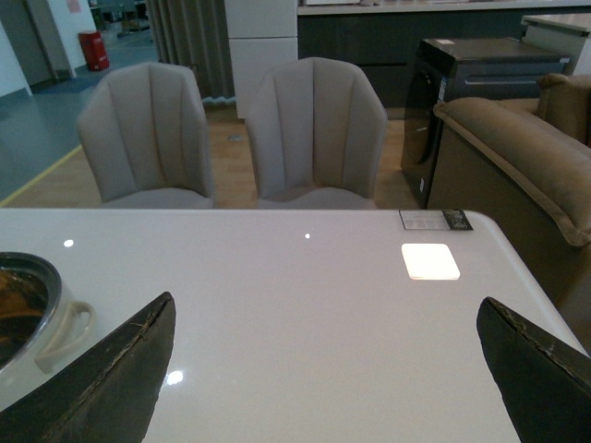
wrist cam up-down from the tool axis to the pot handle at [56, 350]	Down by 21 centimeters
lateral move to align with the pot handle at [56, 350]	Left by 24 centimeters
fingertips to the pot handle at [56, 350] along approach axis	17 centimeters
